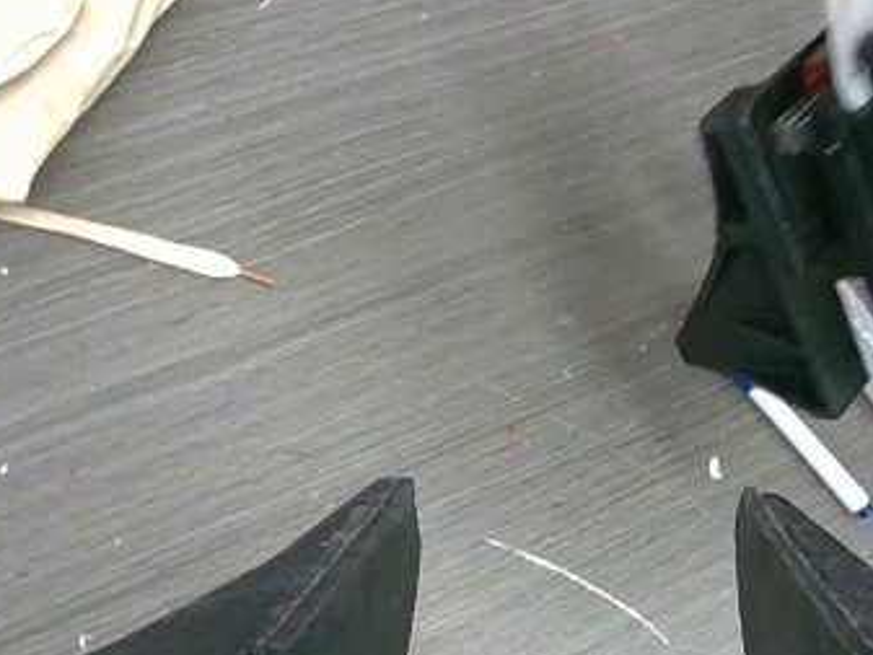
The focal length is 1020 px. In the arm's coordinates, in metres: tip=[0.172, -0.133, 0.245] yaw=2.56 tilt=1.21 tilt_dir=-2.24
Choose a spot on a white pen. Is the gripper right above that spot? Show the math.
White pen: at (832, 480)
Going straight down, the gripper lands at: (416, 631)
Error right in the image ≈ 0.164 m
Error up in the image ≈ 0.065 m
Image right, in the arm's axes = (cos(yaw), sin(yaw)) = (cos(2.56), sin(2.56)) = (-0.836, 0.549)
Image up, in the arm's axes = (-sin(yaw), cos(yaw)) = (-0.549, -0.836)
Move = error right * image right + error up * image up = 0.164 * (-0.836, 0.549) + 0.065 * (-0.549, -0.836) = (-0.173, 0.036) m
New position = tip + move = (0.172, -0.133) + (-0.173, 0.036) = (-0.001, -0.097) m
Distance to move = sqrt((-0.173)^2 + 0.036^2) = 0.177 m
Lined up (within 0.02 m)? 0.177 >= 0.02, so no
